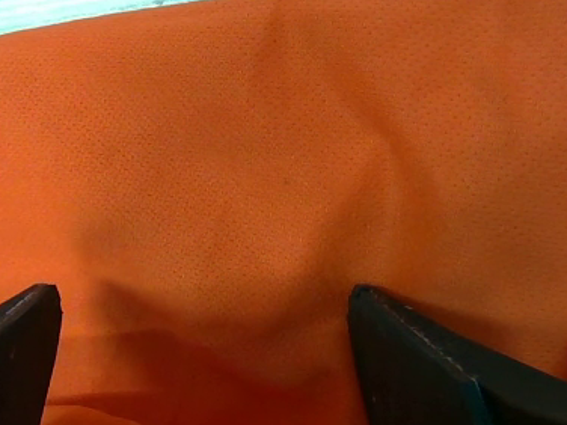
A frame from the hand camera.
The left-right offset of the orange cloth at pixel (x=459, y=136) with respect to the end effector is 0.054 m to the right.
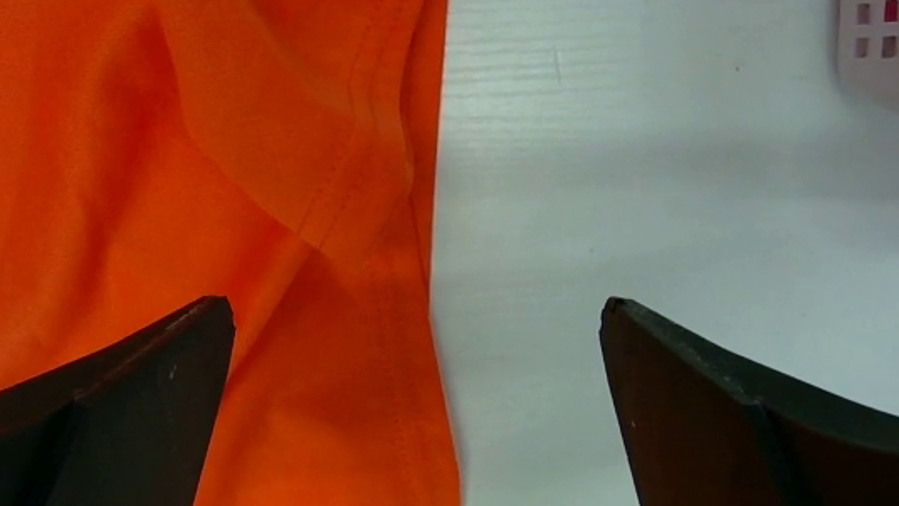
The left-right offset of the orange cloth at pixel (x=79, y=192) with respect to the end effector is 0.095 m to the left.
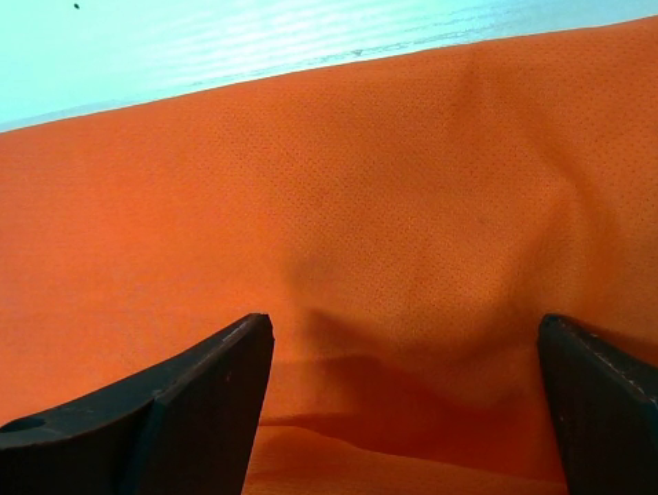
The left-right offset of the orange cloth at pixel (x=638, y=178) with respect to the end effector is 0.055 m to the right.
